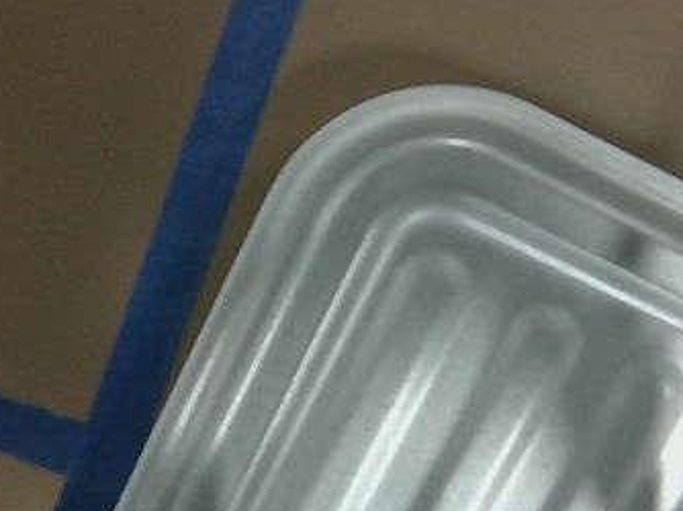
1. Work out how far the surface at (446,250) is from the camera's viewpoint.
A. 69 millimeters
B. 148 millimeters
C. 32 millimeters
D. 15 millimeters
B
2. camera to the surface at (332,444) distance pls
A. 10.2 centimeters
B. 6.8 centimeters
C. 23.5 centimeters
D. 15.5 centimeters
D
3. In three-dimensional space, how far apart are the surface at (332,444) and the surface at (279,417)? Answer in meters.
0.010 meters
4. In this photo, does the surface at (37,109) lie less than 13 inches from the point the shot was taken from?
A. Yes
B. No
A
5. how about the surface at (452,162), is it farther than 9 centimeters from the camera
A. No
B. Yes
B
